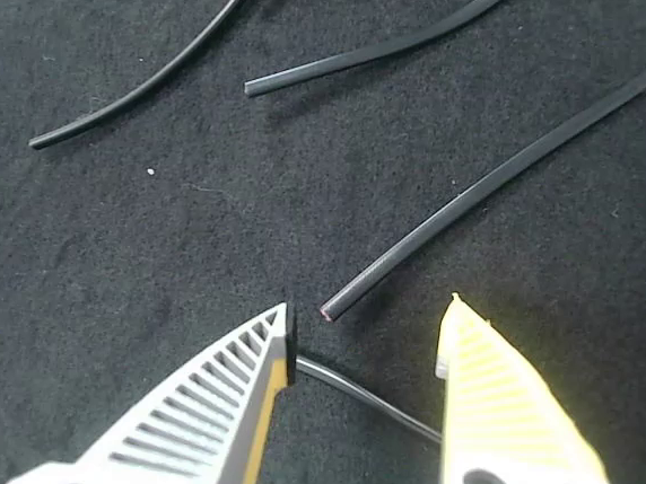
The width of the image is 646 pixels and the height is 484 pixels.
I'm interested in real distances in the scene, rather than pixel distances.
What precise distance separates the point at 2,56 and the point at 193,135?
0.290ft

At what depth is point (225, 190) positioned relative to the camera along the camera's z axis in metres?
0.16

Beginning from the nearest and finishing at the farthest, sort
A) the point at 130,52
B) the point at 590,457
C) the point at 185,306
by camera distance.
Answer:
the point at 590,457 → the point at 185,306 → the point at 130,52

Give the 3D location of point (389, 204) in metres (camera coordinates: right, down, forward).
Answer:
(0.019, -0.011, 0.148)

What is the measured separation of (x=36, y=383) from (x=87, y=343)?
2.1 centimetres

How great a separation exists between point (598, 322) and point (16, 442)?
17.3 cm

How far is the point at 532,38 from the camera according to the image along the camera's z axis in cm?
14.8

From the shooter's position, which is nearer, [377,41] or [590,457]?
[590,457]

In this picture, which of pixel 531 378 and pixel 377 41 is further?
pixel 377 41

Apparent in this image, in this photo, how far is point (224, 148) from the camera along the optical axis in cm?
16.3

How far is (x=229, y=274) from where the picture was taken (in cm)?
15.5

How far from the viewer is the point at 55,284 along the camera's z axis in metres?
0.17

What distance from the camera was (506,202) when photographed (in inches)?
5.55

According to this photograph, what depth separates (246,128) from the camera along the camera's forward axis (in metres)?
0.16

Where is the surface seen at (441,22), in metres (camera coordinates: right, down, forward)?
(0.035, -0.066, 0.154)

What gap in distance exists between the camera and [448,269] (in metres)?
0.14

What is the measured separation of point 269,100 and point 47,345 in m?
0.10

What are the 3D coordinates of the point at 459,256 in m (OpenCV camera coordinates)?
(0.037, 0.004, 0.141)

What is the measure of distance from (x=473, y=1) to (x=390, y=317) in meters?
0.10

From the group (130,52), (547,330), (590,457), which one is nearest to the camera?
(590,457)

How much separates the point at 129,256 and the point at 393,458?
3.92 inches

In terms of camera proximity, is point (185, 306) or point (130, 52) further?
point (130, 52)

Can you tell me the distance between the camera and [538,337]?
0.436ft
